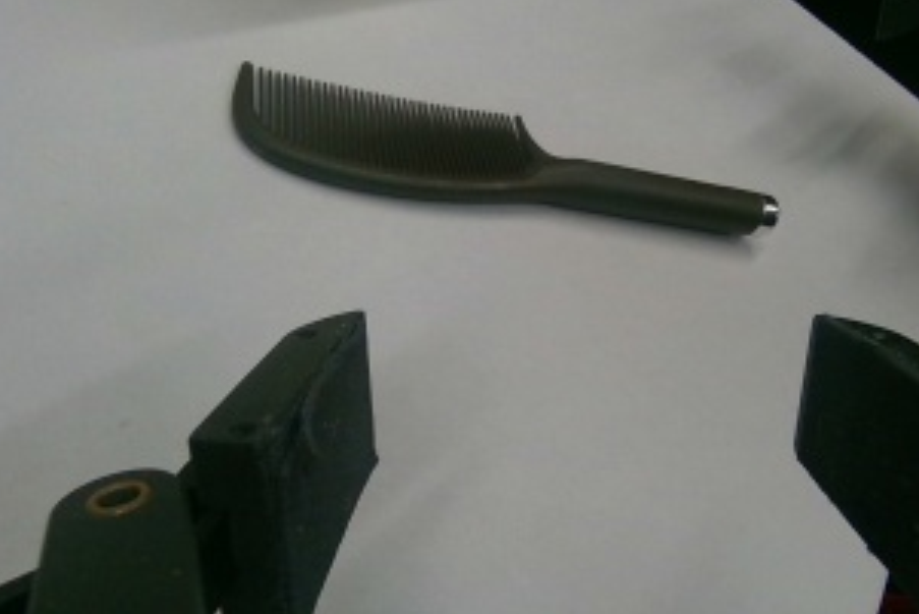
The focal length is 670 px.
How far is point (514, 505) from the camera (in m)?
0.179
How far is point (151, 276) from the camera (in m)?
0.171
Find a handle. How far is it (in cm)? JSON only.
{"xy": [575, 184], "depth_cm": 25.2}
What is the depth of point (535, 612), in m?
0.166
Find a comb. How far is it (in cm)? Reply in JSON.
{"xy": [364, 142], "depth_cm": 22.6}
